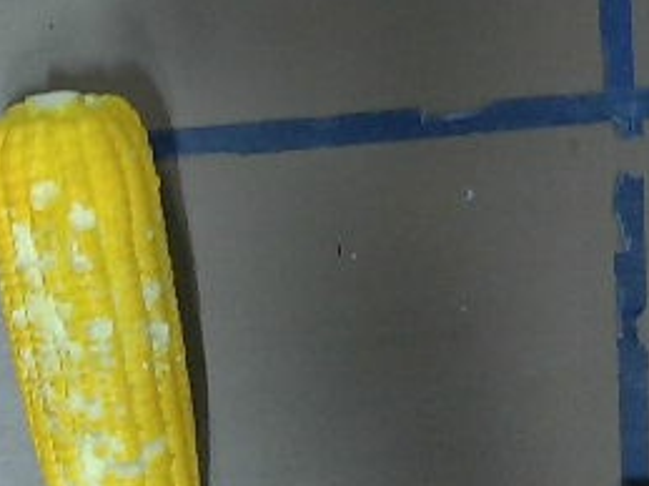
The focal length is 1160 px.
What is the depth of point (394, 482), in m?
0.378
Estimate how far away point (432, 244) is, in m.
0.367
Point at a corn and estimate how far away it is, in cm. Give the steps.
Position in the image: (68, 166)
Edges: (24, 402), (187, 375)
Size in the image = √((187 - 24)² + (402 - 375)²) = 165 px
True size ≈ 4.7 cm
Distance from the camera = focal length × true size / size in the image = 1160 × 4.7 / 165 = 33.0 cm
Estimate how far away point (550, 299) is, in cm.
37.0
